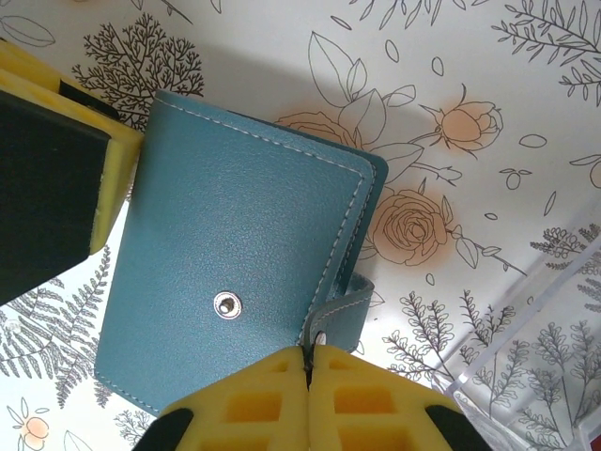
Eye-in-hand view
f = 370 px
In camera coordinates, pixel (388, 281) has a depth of 13.3 cm.
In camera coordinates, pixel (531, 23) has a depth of 11.3 cm.
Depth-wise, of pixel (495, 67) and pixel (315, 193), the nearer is pixel (315, 193).
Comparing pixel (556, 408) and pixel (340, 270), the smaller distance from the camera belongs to pixel (340, 270).
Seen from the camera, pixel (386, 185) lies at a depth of 12.7 cm.
